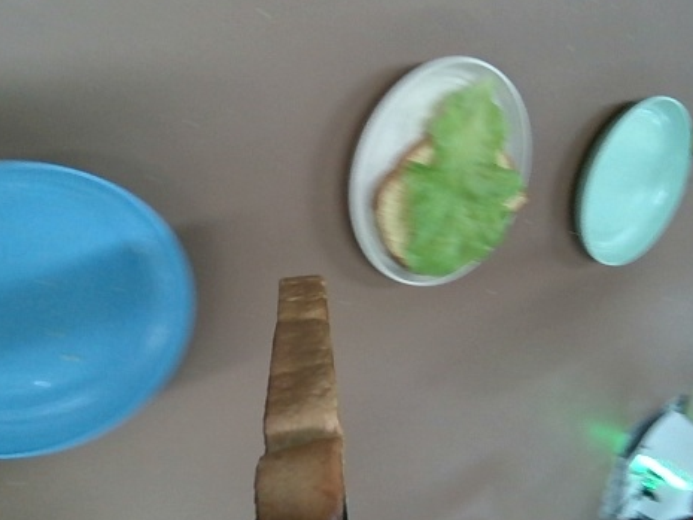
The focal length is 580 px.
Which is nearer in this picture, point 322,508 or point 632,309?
point 322,508

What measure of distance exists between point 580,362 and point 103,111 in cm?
69.0

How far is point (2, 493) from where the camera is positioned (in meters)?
0.40

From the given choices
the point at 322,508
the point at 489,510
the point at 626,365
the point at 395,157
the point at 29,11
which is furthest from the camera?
the point at 626,365

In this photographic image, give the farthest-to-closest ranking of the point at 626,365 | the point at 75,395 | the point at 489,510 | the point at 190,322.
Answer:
1. the point at 626,365
2. the point at 489,510
3. the point at 190,322
4. the point at 75,395

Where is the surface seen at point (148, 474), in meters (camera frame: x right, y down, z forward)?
(-0.165, 0.178, 0.467)

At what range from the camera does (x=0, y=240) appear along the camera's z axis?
0.35 m

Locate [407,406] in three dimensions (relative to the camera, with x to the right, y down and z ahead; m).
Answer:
(0.066, 0.160, 0.623)

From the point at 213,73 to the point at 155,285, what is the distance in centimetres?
15.1

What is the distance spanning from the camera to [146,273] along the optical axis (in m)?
0.40

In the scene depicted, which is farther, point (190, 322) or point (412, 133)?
point (412, 133)

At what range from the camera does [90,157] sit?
36.7 cm

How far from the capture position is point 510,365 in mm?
706

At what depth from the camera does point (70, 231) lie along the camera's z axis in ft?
1.20

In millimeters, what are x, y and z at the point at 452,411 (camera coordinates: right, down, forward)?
(124, 179, 672)

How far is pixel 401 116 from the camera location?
48.4 cm

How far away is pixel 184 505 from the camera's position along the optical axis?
1.635ft

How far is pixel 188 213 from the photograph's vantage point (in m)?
0.42

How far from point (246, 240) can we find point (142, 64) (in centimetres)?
14.5

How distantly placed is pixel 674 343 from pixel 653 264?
0.22 meters

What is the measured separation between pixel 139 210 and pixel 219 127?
0.272ft

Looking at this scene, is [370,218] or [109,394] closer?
[109,394]

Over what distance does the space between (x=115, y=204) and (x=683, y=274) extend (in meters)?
0.84
